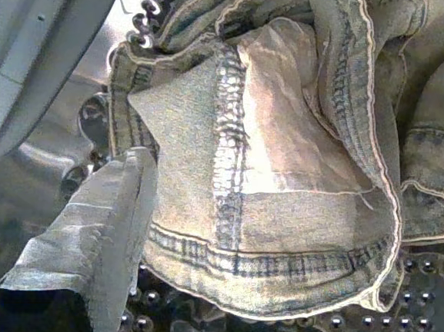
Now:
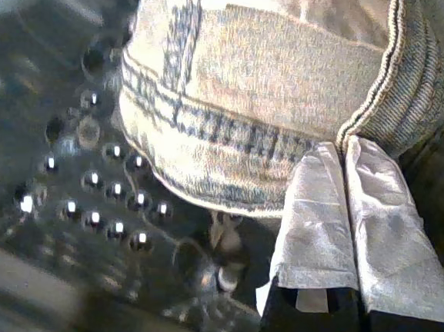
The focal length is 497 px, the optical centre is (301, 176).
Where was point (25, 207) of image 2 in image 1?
hidden
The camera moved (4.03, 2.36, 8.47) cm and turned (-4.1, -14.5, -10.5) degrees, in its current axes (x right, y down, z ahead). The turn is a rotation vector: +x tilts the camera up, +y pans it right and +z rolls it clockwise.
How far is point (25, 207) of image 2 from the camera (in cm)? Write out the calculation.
In image 1: hidden, so can't triangulate
Depth by eye ≈ 20.5 cm
